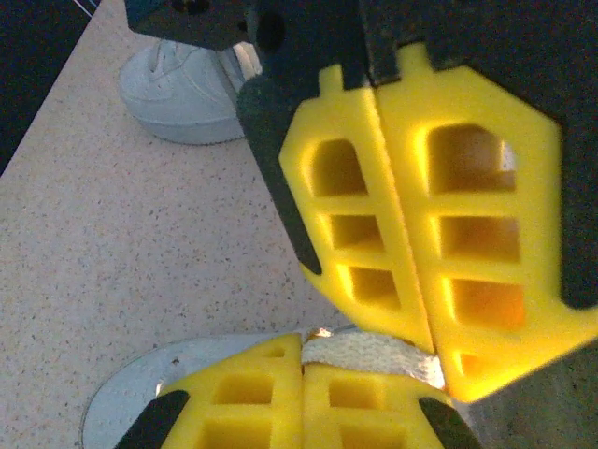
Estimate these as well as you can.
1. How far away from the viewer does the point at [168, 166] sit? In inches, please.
12.6 inches
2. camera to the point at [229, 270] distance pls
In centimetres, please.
25.3 centimetres
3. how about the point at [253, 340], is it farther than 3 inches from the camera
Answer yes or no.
yes
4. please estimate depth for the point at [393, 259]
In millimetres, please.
59 millimetres
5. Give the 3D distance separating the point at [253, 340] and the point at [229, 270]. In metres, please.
0.097 metres
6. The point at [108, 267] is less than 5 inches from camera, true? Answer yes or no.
no
